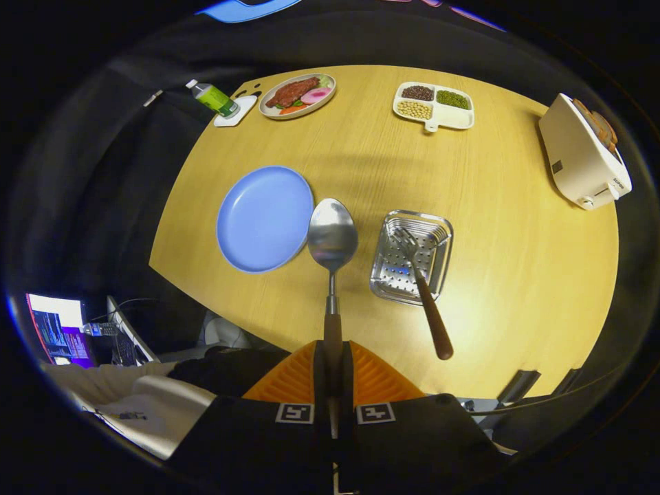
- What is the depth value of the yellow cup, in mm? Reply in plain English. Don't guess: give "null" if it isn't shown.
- null
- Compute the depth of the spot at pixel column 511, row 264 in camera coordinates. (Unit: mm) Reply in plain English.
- I'd estimate 246 millimetres.
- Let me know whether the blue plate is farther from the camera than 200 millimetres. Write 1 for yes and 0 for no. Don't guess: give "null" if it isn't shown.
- 1
